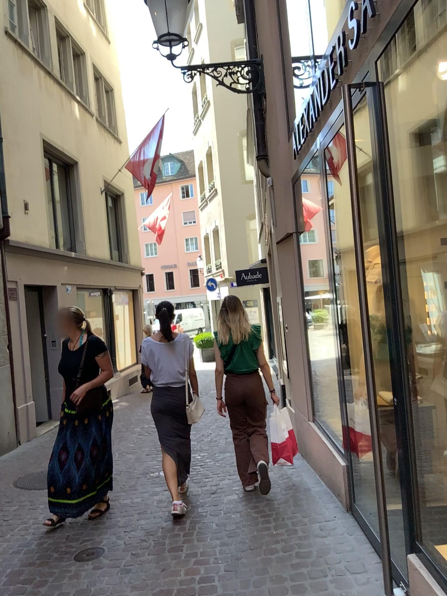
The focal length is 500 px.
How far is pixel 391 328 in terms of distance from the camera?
231 centimetres

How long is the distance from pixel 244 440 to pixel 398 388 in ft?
6.90

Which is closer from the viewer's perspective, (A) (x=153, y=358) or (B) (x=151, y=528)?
(B) (x=151, y=528)

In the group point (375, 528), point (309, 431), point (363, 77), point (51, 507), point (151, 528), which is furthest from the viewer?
point (309, 431)

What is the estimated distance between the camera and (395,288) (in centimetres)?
221

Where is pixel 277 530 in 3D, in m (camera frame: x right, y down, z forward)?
(0.34, 1.51, 3.20)

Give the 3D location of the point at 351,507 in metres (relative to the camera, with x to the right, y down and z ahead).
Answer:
(0.84, 1.39, 3.28)

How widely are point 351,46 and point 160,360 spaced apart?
2577 mm

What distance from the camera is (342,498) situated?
3377 mm

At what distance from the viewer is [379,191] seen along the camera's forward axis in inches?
86.6

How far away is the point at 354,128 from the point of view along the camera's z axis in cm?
234

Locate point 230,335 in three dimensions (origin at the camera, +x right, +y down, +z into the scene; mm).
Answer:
(50, 318, 4066)

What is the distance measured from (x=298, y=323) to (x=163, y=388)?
1413 mm

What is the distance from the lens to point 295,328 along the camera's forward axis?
462cm

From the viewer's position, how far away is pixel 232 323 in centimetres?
406

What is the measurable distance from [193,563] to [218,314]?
74.0 inches

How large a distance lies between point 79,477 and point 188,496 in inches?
34.7

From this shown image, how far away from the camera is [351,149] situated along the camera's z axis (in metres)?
2.35

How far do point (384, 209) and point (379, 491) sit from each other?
1289 mm

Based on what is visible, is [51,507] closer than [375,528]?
No

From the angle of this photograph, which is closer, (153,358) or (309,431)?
(153,358)

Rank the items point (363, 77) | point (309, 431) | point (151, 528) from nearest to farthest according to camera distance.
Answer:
point (363, 77), point (151, 528), point (309, 431)

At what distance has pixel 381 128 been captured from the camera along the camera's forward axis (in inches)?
86.2
